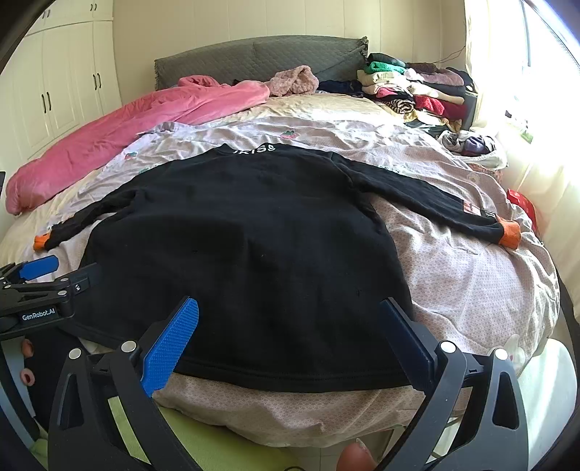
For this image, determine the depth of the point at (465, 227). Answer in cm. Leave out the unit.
26.1

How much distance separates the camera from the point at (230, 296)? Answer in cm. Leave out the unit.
21.0

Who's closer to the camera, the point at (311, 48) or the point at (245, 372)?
point at (245, 372)

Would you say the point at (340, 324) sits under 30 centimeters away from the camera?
yes

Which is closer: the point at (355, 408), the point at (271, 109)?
point at (355, 408)

